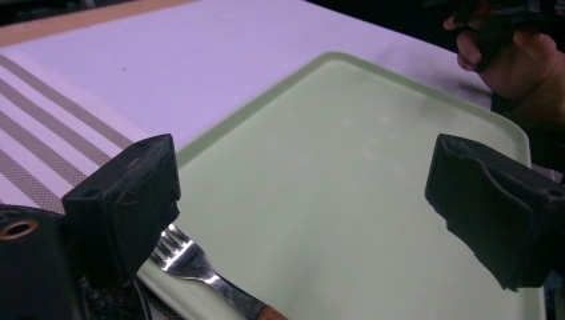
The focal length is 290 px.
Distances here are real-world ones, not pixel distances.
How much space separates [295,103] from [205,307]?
0.225m

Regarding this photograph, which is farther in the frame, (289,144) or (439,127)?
(439,127)

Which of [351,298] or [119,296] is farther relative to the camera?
[351,298]

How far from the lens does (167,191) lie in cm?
8.4

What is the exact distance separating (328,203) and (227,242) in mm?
84

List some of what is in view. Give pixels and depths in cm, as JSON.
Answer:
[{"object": "fork", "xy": [192, 263], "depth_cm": 17.7}, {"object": "tray", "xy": [345, 200], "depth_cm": 23.4}]

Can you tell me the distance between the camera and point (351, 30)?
53.6cm

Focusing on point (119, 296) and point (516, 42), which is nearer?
point (119, 296)

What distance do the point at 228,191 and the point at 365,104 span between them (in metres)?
0.208

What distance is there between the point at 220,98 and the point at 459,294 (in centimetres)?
27.1

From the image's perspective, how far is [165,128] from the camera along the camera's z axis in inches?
10.43

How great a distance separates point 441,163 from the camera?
8.4cm

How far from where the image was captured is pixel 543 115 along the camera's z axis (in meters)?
0.372

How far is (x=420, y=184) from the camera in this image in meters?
0.261

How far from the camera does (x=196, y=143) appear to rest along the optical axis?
240mm

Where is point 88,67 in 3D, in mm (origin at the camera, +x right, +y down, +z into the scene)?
(-212, -102, 314)

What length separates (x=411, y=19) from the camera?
60.2 cm

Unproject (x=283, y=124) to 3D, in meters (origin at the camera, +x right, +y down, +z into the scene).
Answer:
(0.001, -0.036, 0.291)
